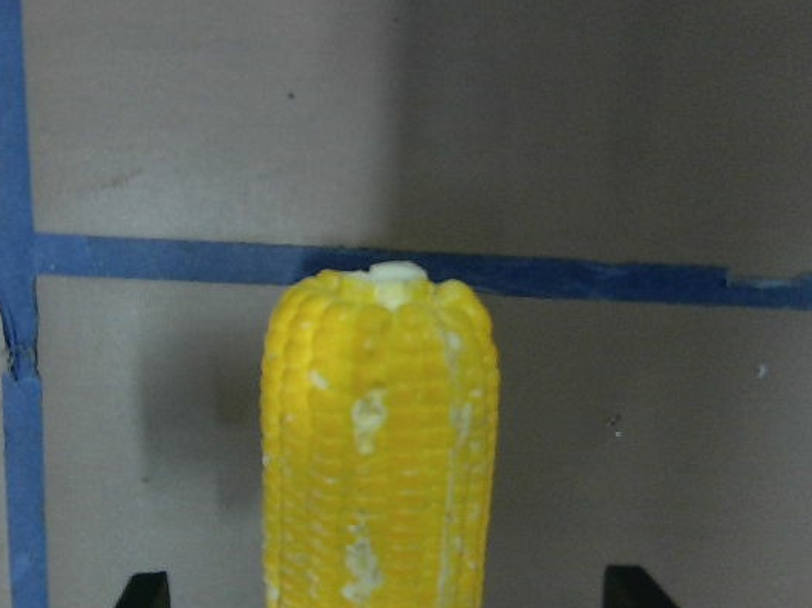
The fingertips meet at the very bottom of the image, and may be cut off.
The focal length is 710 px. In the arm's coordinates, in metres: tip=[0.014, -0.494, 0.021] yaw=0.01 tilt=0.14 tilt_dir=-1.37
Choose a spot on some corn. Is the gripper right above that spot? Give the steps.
Corn: at (380, 374)
Spot straight below the gripper: (380, 586)
Offset right in the image ≈ -0.001 m
Offset up in the image ≈ 0.055 m
Image right, in the arm's axes = (cos(yaw), sin(yaw)) = (cos(0.01), sin(0.01)) = (1.000, 0.010)
Image up, in the arm's axes = (-sin(yaw), cos(yaw)) = (-0.010, 1.000)
Move = offset right × image right + offset up × image up = -0.001 × (1.000, 0.010) + 0.055 × (-0.010, 1.000) = (-0.002, 0.055) m
New position = tip + move = (0.014, -0.494) + (-0.002, 0.055) = (0.012, -0.439) m
Length of the move = √((-0.002)² + 0.055²) = 0.055 m
Lined up (within 0.02 m)? 0.055 ≥ 0.02, so no
